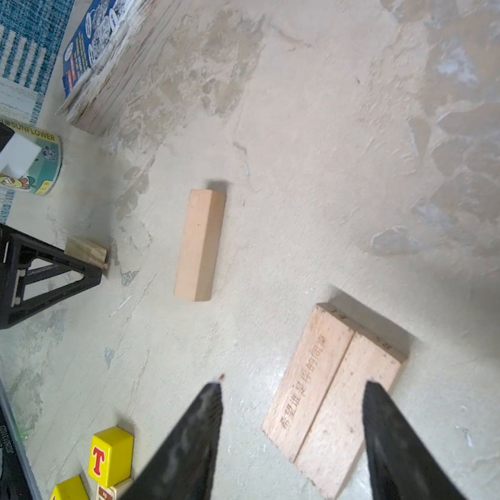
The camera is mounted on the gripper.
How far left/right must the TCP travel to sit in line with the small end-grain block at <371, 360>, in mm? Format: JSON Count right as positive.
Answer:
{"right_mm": 39}
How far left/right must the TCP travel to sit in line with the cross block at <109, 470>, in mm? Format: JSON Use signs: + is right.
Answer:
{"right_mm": -138}
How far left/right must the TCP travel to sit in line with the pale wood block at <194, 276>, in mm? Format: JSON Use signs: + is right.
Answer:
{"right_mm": -66}
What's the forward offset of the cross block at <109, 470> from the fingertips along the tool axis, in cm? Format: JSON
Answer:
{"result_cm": 7.3}
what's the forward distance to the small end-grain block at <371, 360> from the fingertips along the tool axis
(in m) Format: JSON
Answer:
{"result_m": 0.041}
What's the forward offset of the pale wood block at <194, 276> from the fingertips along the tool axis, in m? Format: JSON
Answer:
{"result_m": 0.119}
